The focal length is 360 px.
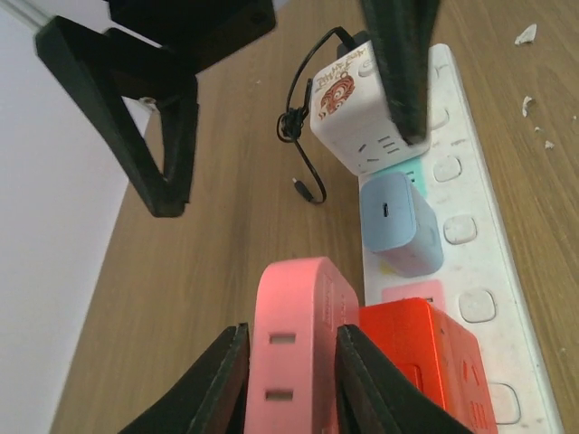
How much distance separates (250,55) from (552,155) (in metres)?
0.46

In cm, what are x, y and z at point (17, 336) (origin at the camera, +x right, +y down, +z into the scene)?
(-34.3, 14.7, 44.5)

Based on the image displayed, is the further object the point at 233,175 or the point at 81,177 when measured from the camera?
the point at 81,177

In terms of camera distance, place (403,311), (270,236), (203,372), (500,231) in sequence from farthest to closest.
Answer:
1. (270,236)
2. (500,231)
3. (403,311)
4. (203,372)

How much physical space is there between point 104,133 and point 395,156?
0.17 m

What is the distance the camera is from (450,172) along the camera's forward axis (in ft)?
0.69

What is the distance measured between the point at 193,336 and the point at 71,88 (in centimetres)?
26.2

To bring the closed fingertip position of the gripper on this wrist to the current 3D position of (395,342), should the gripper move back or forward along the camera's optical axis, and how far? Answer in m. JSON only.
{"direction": "forward", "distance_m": 0.029}

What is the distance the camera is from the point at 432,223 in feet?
0.63

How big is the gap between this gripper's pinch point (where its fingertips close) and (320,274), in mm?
21

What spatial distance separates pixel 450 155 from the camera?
0.21 meters

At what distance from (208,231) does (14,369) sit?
30.2 centimetres

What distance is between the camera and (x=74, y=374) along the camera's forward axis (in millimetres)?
440

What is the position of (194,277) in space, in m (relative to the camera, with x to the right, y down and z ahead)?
(-0.100, 0.060, 0.376)

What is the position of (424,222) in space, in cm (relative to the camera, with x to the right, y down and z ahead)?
(6.8, 0.1, 17.6)

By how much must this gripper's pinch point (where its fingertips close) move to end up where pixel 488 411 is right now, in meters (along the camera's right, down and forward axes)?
(0.079, 0.042, 0.045)

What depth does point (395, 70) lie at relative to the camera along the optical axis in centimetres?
8.5

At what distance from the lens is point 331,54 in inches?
15.91

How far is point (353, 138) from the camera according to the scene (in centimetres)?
21.4

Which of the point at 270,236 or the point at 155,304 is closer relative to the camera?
the point at 270,236

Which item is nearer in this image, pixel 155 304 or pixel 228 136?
pixel 155 304

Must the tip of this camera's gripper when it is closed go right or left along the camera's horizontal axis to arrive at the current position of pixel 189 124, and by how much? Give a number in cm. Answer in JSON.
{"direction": "left", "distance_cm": 4.5}

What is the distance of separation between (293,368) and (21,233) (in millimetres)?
552

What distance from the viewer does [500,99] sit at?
0.24 meters

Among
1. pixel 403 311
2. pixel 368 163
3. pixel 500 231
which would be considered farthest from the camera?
pixel 368 163

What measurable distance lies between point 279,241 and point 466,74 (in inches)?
7.97

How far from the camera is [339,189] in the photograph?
0.30 meters
